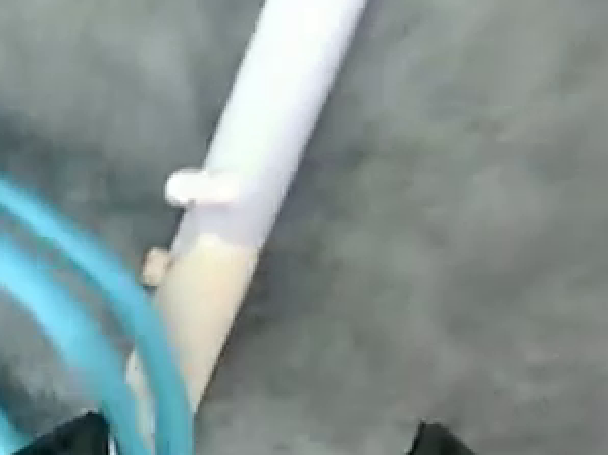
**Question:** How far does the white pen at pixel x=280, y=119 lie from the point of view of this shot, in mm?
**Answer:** 130 mm from the camera.

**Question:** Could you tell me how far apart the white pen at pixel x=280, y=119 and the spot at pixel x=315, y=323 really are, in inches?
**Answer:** Roughly 1.4 in.

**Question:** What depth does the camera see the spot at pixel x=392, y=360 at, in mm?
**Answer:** Roughly 149 mm from the viewpoint.

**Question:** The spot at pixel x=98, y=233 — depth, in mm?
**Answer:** 140 mm or so.

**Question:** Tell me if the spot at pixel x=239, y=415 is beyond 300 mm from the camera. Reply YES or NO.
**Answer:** NO

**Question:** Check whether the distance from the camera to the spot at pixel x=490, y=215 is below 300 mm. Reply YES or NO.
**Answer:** YES

